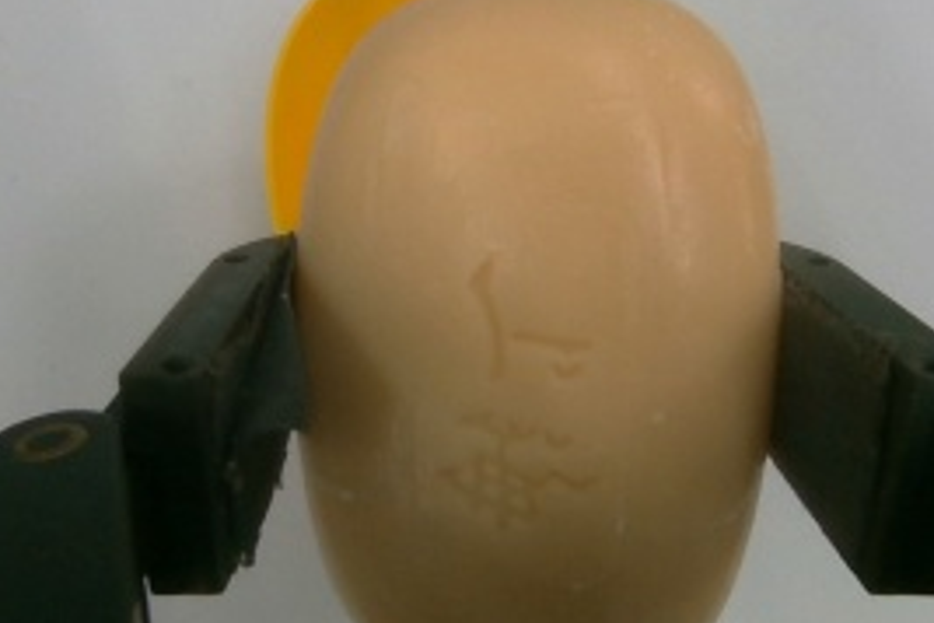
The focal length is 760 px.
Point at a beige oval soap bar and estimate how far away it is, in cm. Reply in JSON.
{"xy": [536, 232], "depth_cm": 7.4}
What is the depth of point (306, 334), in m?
0.086
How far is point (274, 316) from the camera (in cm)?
8.4
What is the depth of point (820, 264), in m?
0.088
